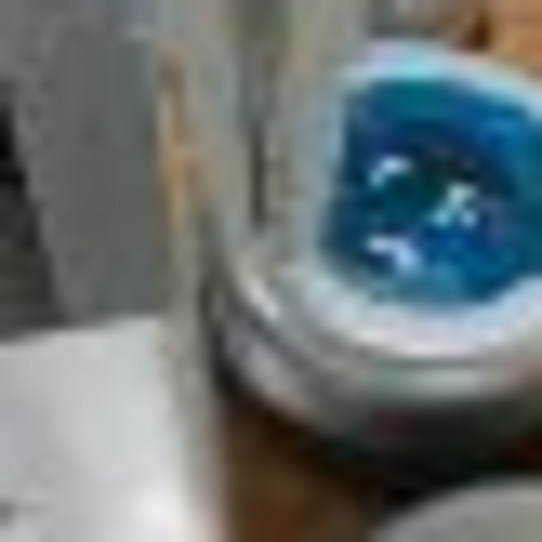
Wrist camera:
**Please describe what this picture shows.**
The blurry close-up shows a rounded, silvery object with a pale rim and a glossy blue area inside it, beside grey and white shapes and a brown surface.

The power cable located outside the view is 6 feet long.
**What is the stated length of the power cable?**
6 feet

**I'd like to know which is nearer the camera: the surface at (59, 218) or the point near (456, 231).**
point near (456, 231)

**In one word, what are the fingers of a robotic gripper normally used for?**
Grasping

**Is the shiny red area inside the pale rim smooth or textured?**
It is blue, not red.

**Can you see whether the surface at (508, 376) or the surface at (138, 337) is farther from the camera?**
surface at (138, 337)

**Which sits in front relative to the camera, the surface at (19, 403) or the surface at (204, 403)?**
surface at (204, 403)

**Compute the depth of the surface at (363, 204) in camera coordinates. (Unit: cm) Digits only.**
21.0

